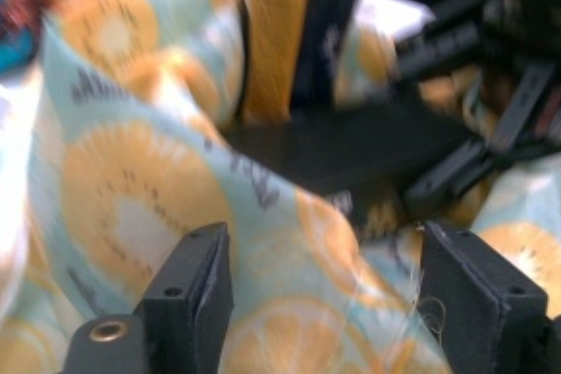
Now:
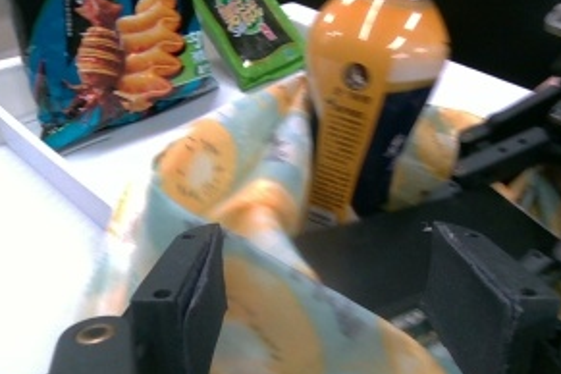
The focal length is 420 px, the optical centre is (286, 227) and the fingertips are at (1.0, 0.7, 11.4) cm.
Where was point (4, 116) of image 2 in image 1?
out of view
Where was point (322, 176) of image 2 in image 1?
[258, 77]
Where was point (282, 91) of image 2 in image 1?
out of view
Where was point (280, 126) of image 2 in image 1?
[209, 16]
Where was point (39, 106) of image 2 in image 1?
out of view
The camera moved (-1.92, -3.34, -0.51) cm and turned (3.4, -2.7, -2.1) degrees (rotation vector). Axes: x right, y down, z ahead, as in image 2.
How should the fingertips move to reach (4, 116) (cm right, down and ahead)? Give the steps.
In image 1: out of view, so can't triangulate
Estimated depth: about 24.9 cm
Right of the camera: about -16.9 cm
Down from the camera: about -6.7 cm
From the fingertips = (right, down, depth) - fingertips = (-16.9, -6.7, 24.9) - (1.0, 0.7, 11.4) = (-17.9, -7.4, 13.5) cm
Would closing now pinch that exact spot? no
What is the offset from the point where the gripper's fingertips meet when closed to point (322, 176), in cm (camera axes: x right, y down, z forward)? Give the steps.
In image 1: (258, 77)
Lens distortion: small
With the camera's turn undone = (258, 77) rotated by (-3.4, 2.7, 2.1) degrees = (283, 104)
Shift in y = 104 - 176 = -72 px
Pixels from centre = 104 - 227 = -123 px
Depth = (focal length * move down - pixels from centre * move ahead) / shift = (420 * (-3.34) - (-123) * (-0.51)) / (-72) = (-1402.8 - 62.73) / (-72) = -1465.53 / (-72) = 20.4 cm
Right of the camera = (x - centre x) * depth / focal length = (322 - 286) * 20.4 / 420 = 1.7 cm
Down from the camera = (y - centre y) * depth / focal length = (176 - 227) * 20.4 / 420 = -2.5 cm
From the fingertips = (right, down, depth) - fingertips = (1.7, -2.5, 20.4) - (1.0, 0.7, 11.4) = (0.7, -3.2, 9.0) cm
Would closing now pinch that exact spot? no
